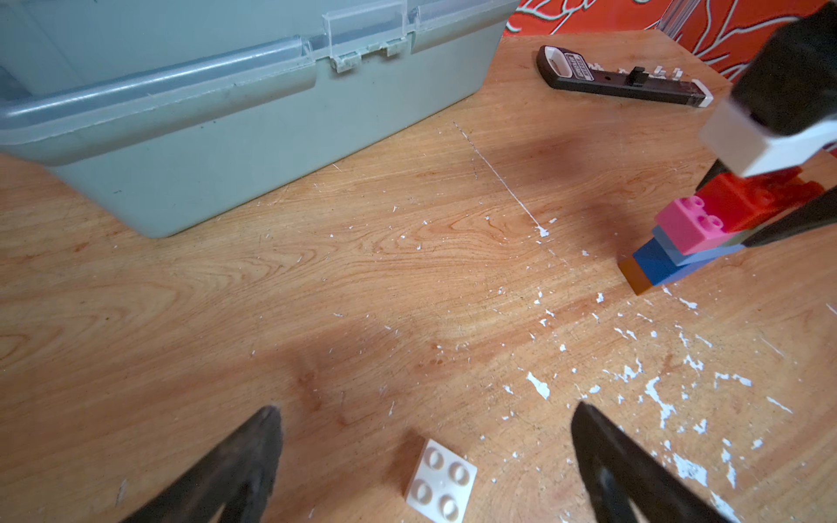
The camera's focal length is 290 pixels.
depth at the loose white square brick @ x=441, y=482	16.6 cm
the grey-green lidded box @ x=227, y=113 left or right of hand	Left
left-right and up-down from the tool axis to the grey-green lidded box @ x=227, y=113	Left: 12.9 cm, up: 7.7 cm
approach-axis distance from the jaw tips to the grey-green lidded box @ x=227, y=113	14.9 cm
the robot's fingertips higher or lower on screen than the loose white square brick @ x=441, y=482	Higher
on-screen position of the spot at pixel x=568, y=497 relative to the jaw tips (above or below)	Below
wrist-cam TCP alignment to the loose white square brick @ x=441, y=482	Right: 1.0 cm, down: 9.5 cm
